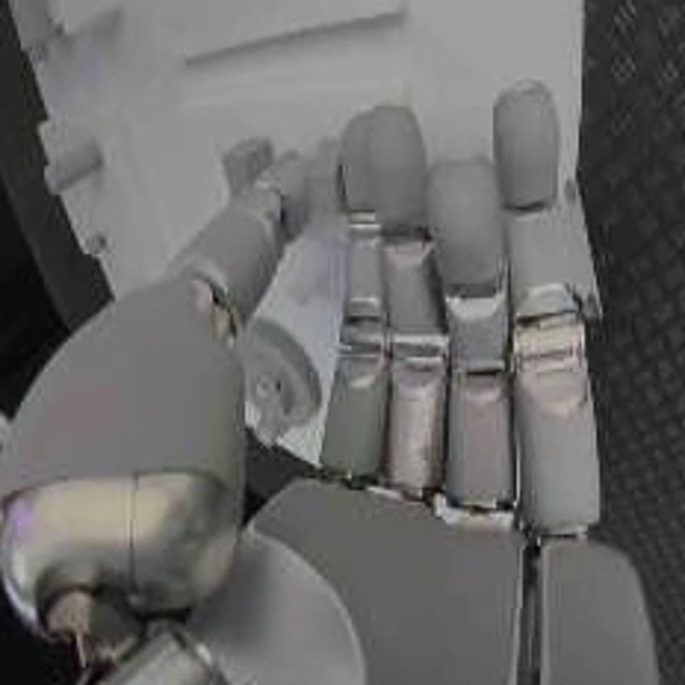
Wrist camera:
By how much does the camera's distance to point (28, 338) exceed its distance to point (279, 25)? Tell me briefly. 99.7 centimetres.
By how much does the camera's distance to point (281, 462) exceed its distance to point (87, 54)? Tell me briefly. 14.6 centimetres.
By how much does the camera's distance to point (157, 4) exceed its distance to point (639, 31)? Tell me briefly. 6.3 centimetres.
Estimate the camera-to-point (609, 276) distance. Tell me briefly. Point (609, 276) sits about 11.5 centimetres away.
